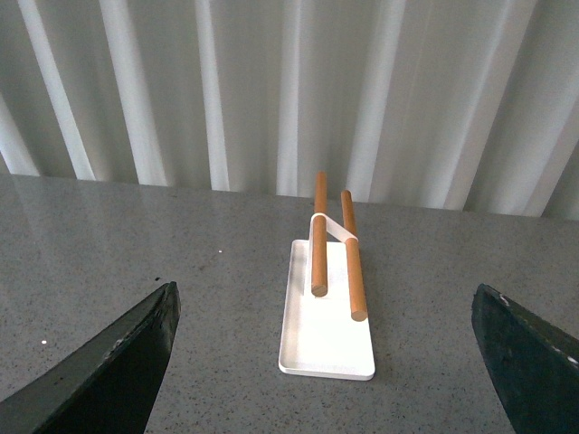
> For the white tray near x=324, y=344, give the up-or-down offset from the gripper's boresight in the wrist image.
down: 10.7 in
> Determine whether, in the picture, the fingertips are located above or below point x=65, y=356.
above
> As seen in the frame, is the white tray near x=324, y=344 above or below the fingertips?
below
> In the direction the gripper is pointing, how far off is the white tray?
8.8 in
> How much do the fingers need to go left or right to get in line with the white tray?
right: 1.3 in
